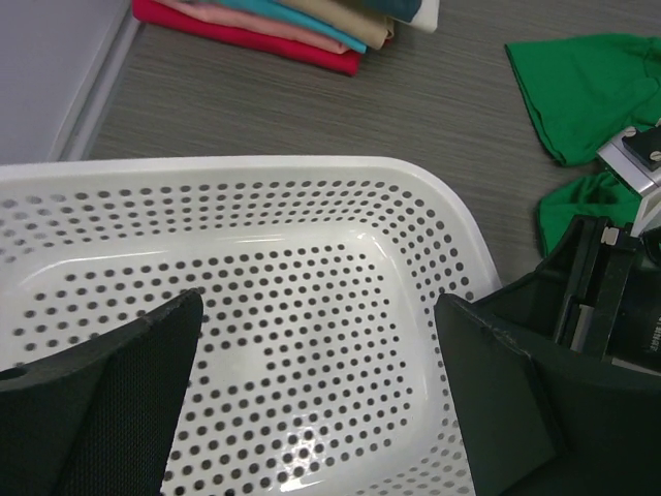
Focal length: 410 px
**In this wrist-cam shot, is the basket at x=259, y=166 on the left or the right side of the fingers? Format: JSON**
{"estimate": "left"}

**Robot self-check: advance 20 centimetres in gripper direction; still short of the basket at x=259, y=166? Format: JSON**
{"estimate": false}

